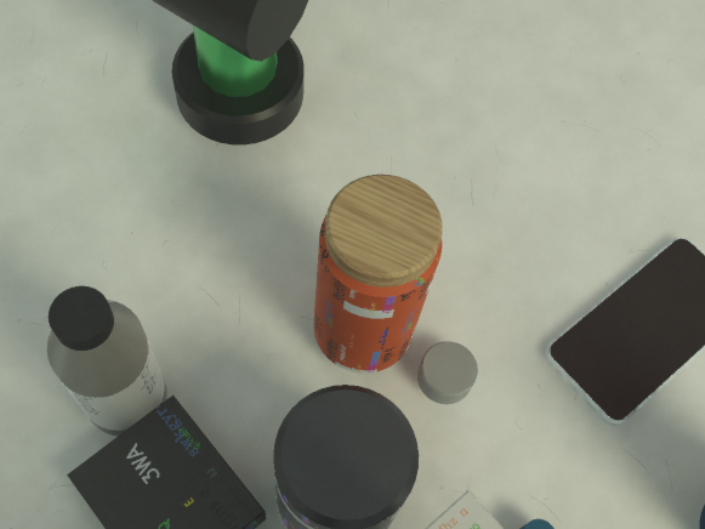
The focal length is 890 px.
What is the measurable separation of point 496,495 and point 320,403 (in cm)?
16.0

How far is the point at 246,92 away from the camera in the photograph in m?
0.62

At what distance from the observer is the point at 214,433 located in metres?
0.56

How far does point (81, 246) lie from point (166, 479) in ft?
0.60

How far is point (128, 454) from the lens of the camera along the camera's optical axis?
52.0 centimetres

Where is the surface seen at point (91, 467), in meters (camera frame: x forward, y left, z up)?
(0.515, 0.153, -0.119)

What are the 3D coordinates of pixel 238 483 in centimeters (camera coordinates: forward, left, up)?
(51.7, 6.7, -12.8)

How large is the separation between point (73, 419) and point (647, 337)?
0.38 metres

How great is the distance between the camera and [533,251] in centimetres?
62.8

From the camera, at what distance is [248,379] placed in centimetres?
57.5

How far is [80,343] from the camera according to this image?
1.423 ft

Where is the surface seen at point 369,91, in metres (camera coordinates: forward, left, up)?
(0.678, -0.013, 0.132)

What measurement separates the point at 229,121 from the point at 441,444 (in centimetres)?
26.3

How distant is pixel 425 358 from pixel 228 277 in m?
0.15

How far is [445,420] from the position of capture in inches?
22.50

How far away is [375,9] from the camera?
71.3 cm

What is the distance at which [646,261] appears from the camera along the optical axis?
0.62 m

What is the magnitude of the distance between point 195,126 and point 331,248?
235 mm
